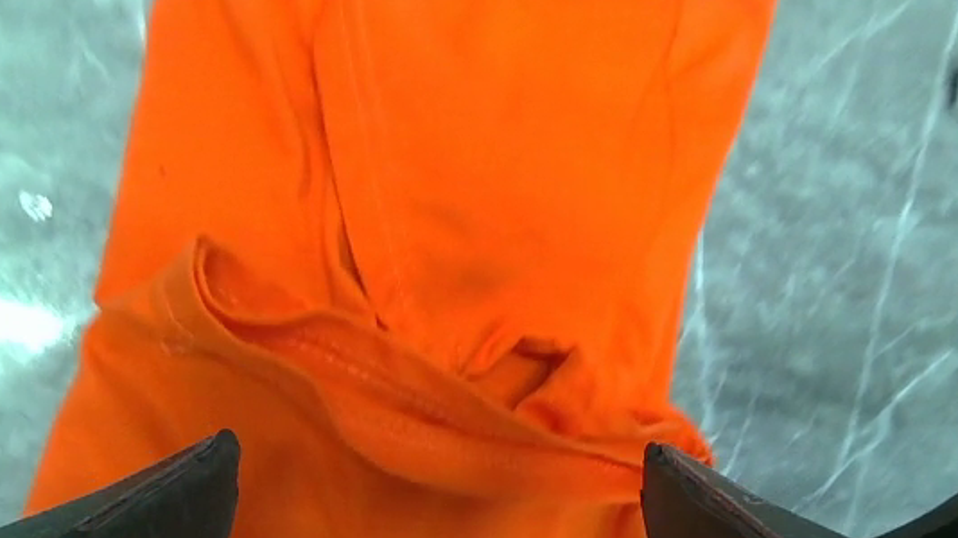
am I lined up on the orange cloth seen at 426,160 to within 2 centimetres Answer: yes
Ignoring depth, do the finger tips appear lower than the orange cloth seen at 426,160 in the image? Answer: yes
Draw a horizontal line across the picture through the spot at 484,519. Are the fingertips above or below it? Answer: above
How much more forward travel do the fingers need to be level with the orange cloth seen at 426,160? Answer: 11.5 centimetres
